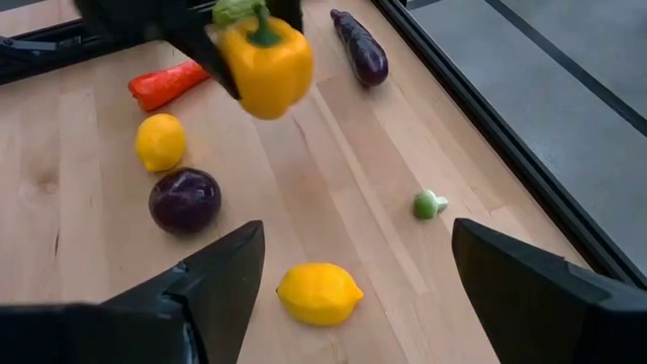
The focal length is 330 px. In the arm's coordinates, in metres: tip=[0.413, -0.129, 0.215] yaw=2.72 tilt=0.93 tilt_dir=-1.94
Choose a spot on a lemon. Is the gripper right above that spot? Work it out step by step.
Lemon: pixel (319, 292)
Where the gripper would land: (349, 334)
Error right in the picture: about -0.023 m
Error up in the picture: about 0.025 m
Picture right, in the arm's axes = (cos(yaw), sin(yaw)) = (cos(2.72), sin(2.72)) = (-0.912, 0.409)
Picture up, in the arm's axes = (-sin(yaw), cos(yaw)) = (-0.409, -0.912)
Move = error right * picture right + error up * picture up = -0.023 * (-0.912, 0.409) + 0.025 * (-0.409, -0.912) = (0.011, -0.032) m
New position = tip + move = (0.413, -0.129) + (0.011, -0.032) = (0.424, -0.161) m
Length of the move = sqrt(0.011^2 + (-0.032)^2) = 0.034 m
Lined up (within 0.02 m)? 0.034 >= 0.02, so no
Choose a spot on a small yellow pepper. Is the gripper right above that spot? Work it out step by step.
Small yellow pepper: pixel (266, 51)
Where the gripper would land: (349, 334)
Error right in the picture: about -0.057 m
Error up in the picture: about 0.174 m
Picture right, in the arm's axes = (cos(yaw), sin(yaw)) = (cos(2.72), sin(2.72)) = (-0.912, 0.409)
Picture up, in the arm's axes = (-sin(yaw), cos(yaw)) = (-0.409, -0.912)
Move = error right * picture right + error up * picture up = -0.057 * (-0.912, 0.409) + 0.174 * (-0.409, -0.912) = (-0.019, -0.182) m
New position = tip + move = (0.413, -0.129) + (-0.019, -0.182) = (0.394, -0.311) m
Length of the move = sqrt((-0.019)^2 + (-0.182)^2) = 0.183 m
Lined up (within 0.02 m)? 0.183 >= 0.02, so no
